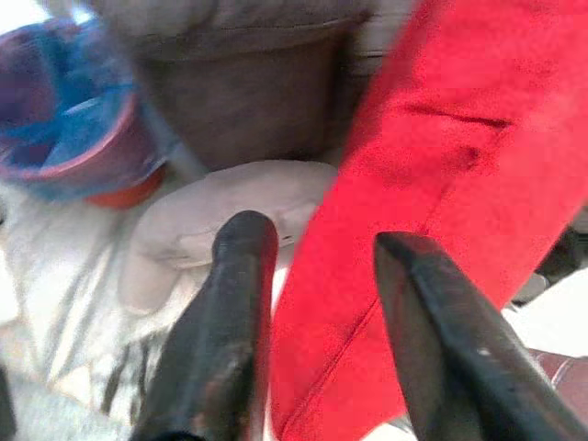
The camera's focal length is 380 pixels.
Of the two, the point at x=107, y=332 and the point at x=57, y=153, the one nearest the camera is the point at x=57, y=153.
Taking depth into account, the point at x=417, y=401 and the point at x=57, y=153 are 59.4 cm apart.
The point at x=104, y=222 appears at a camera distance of 73.6 cm.
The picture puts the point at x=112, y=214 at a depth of 74.0 cm.
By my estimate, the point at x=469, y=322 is 6.1 cm from the camera.
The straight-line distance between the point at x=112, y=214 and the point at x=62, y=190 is 20.2 cm.
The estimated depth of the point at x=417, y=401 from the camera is 7.0 cm.
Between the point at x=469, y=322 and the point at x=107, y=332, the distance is 75.0 cm.
